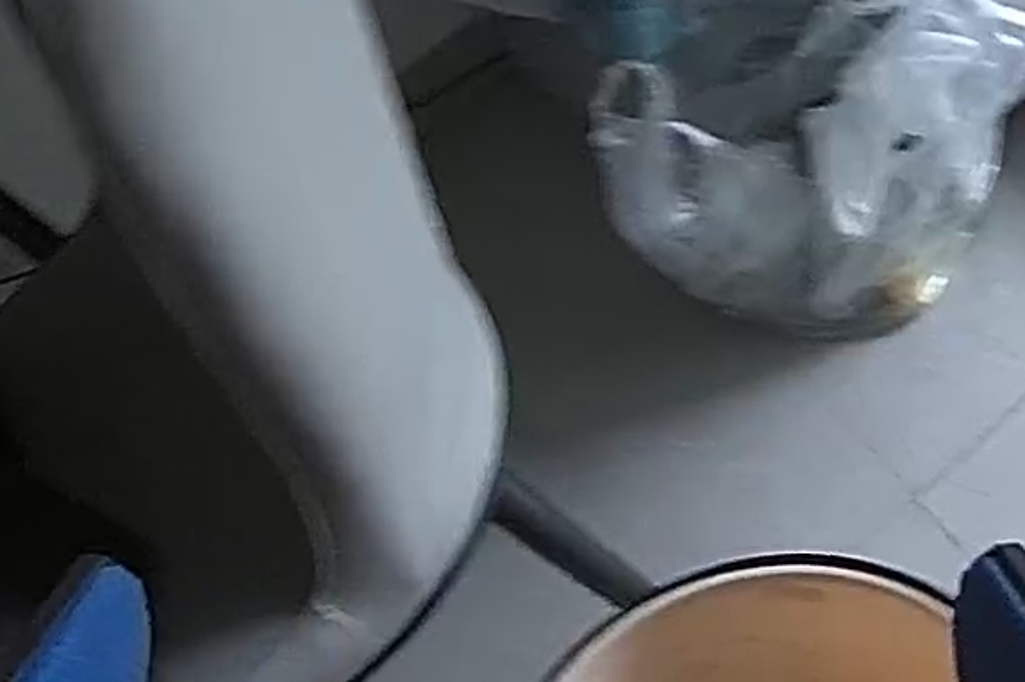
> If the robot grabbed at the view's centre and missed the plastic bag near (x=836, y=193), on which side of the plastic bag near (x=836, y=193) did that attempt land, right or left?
Left
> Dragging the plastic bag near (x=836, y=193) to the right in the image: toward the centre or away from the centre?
Away from the centre
